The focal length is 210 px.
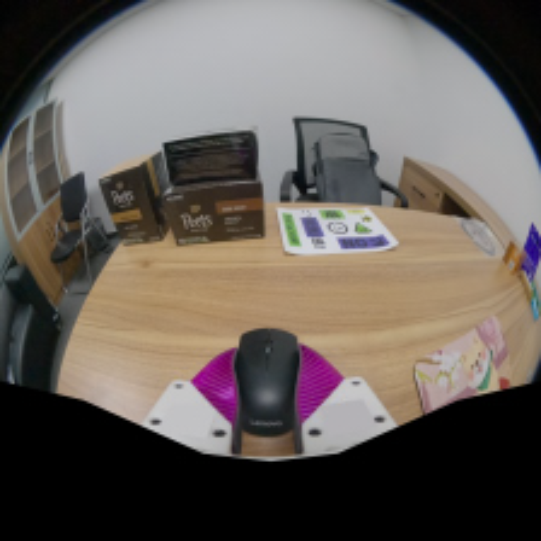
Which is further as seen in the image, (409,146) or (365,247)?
(409,146)

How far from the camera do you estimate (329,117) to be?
1.111 meters

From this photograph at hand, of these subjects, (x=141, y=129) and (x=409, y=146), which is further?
(x=409, y=146)

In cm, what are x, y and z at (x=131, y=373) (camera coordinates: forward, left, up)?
(17.4, 15.5, -11.5)

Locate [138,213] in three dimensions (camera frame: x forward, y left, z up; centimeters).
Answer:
(29.4, 22.0, 9.3)

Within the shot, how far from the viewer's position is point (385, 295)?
24.8cm

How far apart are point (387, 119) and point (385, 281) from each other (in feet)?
5.024

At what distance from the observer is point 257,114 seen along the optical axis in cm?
111.3

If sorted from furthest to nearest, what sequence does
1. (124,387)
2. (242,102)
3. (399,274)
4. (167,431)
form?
1. (242,102)
2. (399,274)
3. (124,387)
4. (167,431)

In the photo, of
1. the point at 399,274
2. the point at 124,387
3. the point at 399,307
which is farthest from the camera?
the point at 399,274

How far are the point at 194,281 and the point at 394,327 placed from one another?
10.36 inches

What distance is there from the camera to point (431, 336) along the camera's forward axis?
7.73 inches

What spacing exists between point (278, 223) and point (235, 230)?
0.084 m

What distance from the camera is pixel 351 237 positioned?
0.335 m

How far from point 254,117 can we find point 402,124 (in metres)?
1.108

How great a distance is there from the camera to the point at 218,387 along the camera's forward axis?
0.094 metres

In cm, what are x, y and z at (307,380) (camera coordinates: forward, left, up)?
(10.1, -2.0, -5.9)

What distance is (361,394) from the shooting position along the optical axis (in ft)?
0.268

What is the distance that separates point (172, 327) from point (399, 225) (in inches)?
17.20

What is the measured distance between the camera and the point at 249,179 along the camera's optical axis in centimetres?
27.5

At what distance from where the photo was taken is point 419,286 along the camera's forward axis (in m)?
0.256

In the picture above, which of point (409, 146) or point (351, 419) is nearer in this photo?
point (351, 419)

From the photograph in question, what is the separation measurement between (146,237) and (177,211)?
102mm
